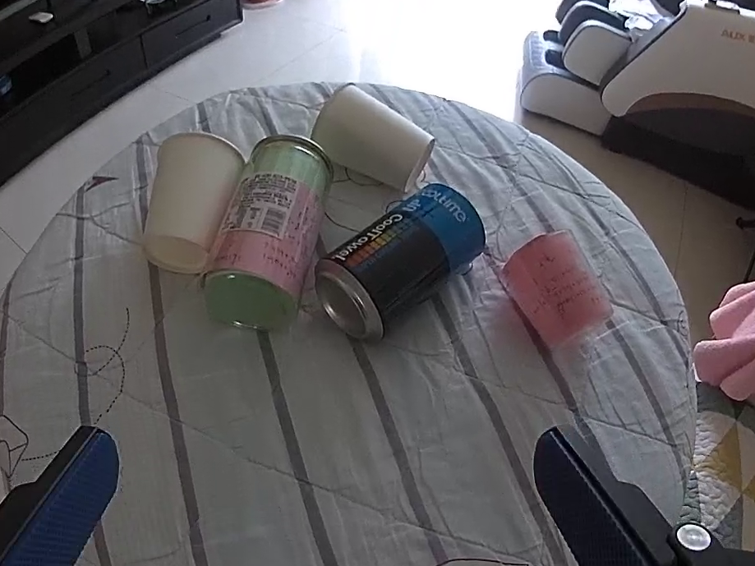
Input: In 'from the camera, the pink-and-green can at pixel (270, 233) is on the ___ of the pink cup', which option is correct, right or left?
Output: left
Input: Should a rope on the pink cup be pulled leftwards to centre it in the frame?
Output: yes
